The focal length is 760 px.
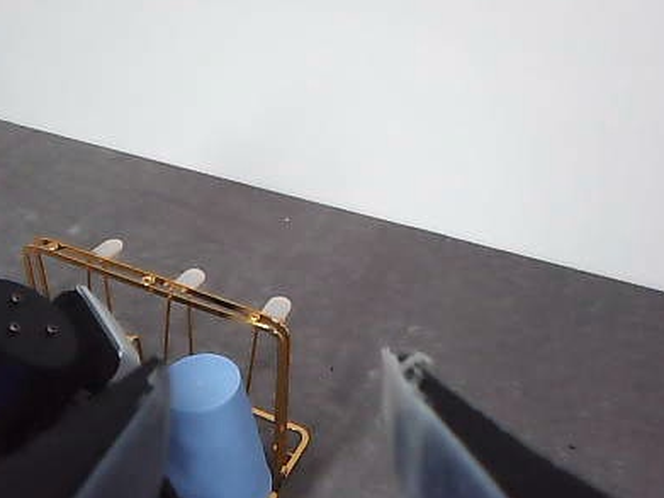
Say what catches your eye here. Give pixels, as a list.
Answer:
- rack (158, 277)

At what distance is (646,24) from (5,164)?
0.781 metres

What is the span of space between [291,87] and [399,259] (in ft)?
0.800

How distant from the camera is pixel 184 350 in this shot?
74.2 centimetres

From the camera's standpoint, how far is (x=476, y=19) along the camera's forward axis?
2.634 ft

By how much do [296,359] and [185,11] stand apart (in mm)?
446

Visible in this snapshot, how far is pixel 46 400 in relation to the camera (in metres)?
0.338

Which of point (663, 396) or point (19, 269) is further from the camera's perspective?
point (19, 269)

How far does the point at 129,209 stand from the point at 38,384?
62.8 centimetres

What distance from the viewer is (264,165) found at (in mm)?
989

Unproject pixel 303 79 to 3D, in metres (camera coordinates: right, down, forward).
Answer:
(-0.034, -0.203, 0.904)

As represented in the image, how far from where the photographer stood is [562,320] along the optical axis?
83.3 cm

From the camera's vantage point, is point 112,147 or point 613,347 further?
point 112,147

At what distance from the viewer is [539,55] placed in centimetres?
80.1

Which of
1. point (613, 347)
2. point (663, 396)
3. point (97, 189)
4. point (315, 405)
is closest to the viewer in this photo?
point (315, 405)

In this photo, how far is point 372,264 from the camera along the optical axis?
88.8cm

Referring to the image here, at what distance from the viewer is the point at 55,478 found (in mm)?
85

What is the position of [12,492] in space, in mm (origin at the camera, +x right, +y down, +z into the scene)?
(-34, 26, 82)
